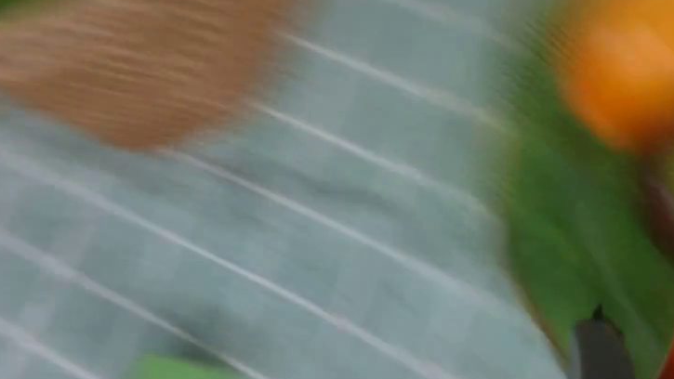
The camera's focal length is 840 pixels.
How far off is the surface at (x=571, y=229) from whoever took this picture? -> 37.7 cm or so.
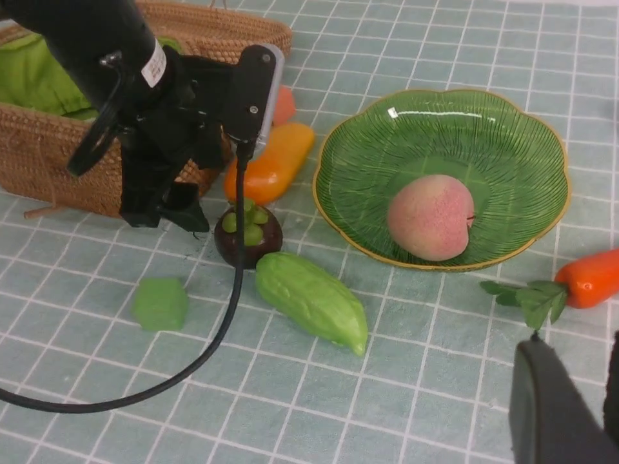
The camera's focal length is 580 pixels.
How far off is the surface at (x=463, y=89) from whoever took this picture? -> 64.0 cm or so.
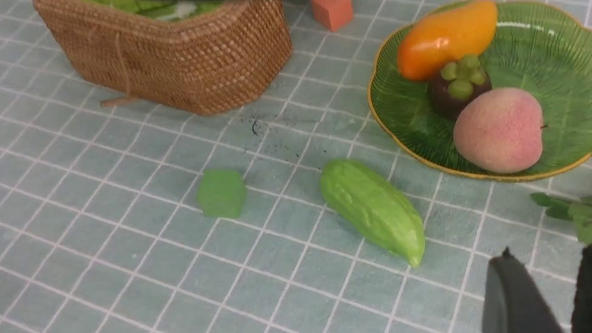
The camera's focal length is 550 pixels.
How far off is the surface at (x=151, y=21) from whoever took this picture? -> 54.7 cm or so.
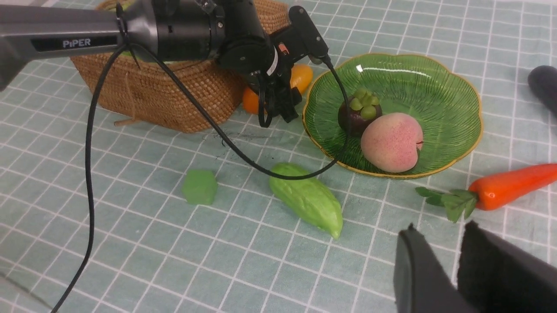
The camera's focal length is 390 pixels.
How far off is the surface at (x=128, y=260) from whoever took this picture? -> 51.0 cm or so.
